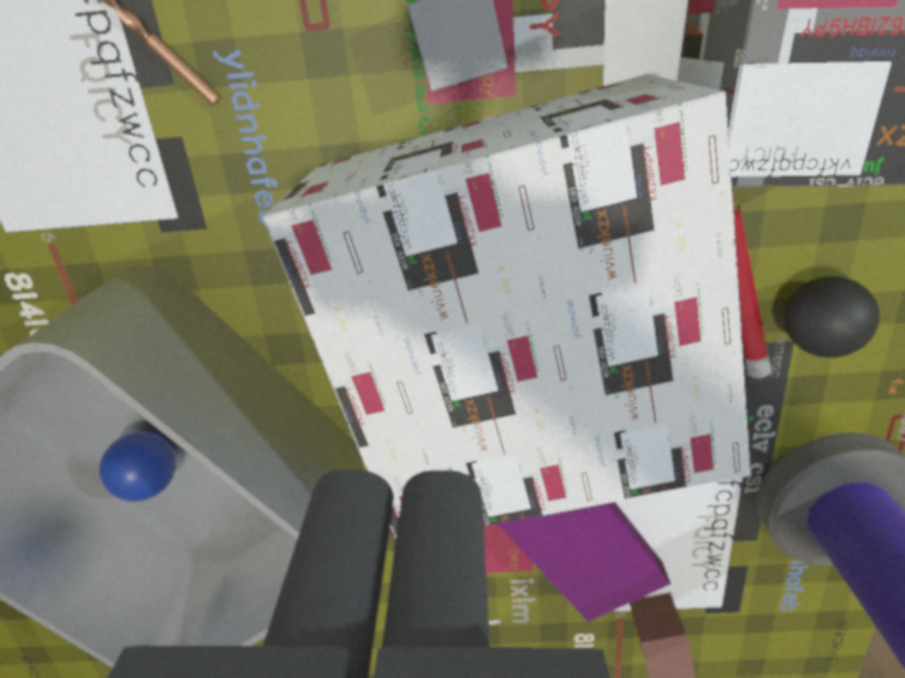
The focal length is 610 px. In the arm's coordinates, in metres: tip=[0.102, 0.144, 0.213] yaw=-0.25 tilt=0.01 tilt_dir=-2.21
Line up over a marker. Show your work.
Marker: at (748, 304)
Going straight down, the gripper lands at: (433, 242)
Offset right in the image ~ 0.158 m
Offset up in the image ~ -0.060 m
Image right, in the arm's axes = (cos(yaw), sin(yaw)) = (cos(-0.25), sin(-0.25)) = (0.969, -0.247)
Image up, in the arm's axes = (-sin(yaw), cos(yaw)) = (0.247, 0.969)
Move = offset right * image right + offset up * image up = 0.158 * (0.969, -0.247) + (-0.060) * (0.247, 0.969) = (0.138, -0.097) m
Target = tip + move = (0.102, 0.144) + (0.138, -0.097) = (0.240, 0.047) m
Distance to move = sqrt(0.138**2 + (-0.097)**2) = 0.169 m
Lined up already (within 0.02 m)? 0.169 >= 0.02, so no
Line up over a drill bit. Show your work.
Drill bit: at (167, 54)
Going straight down, the gripper lands at: (433, 242)
Offset right in the image ~ -0.120 m
Offset up in the image ~ 0.058 m
Image right, in the arm's axes = (cos(yaw), sin(yaw)) = (cos(-0.25), sin(-0.25)) = (0.969, -0.247)
Image up, in the arm's axes = (-sin(yaw), cos(yaw)) = (0.247, 0.969)
Move = offset right * image right + offset up * image up = -0.120 * (0.969, -0.247) + 0.058 * (0.247, 0.969) = (-0.102, 0.086) m
Target = tip + move = (0.102, 0.144) + (-0.102, 0.086) = (0.000, 0.230) m
Distance to move = sqrt((-0.102)**2 + 0.086**2) = 0.133 m
Lined up already (within 0.02 m)? 0.133 >= 0.02, so no
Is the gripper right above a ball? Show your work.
Ball: at (832, 317)
Going straight down, the gripper lands at: (433, 242)
Offset right in the image ~ 0.185 m
Offset up in the image ~ -0.055 m
Image right, in the arm's axes = (cos(yaw), sin(yaw)) = (cos(-0.25), sin(-0.25)) = (0.969, -0.247)
Image up, in the arm's axes = (-sin(yaw), cos(yaw)) = (0.247, 0.969)
Move = offset right * image right + offset up * image up = 0.185 * (0.969, -0.247) + (-0.055) * (0.247, 0.969) = (0.166, -0.099) m
Target = tip + move = (0.102, 0.144) + (0.166, -0.099) = (0.268, 0.045) m
Distance to move = sqrt(0.166**2 + (-0.099)**2) = 0.193 m
Lined up (within 0.02 m)? 0.193 >= 0.02, so no
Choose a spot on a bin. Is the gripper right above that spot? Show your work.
Bin: at (181, 536)
Going straight down, the gripper lands at: (433, 242)
Offset right in the image ~ -0.174 m
Offset up in the image ~ -0.230 m
Image right, in the arm's axes = (cos(yaw), sin(yaw)) = (cos(-0.25), sin(-0.25)) = (0.969, -0.247)
Image up, in the arm's axes = (-sin(yaw), cos(yaw)) = (0.247, 0.969)
Move = offset right * image right + offset up * image up = -0.174 * (0.969, -0.247) + (-0.230) * (0.247, 0.969) = (-0.225, -0.180) m
Target = tip + move = (0.102, 0.144) + (-0.225, -0.180) = (-0.123, -0.036) m
Distance to move = sqrt((-0.225)**2 + (-0.180)**2) = 0.288 m
Lined up (within 0.02 m)? 0.288 >= 0.02, so no
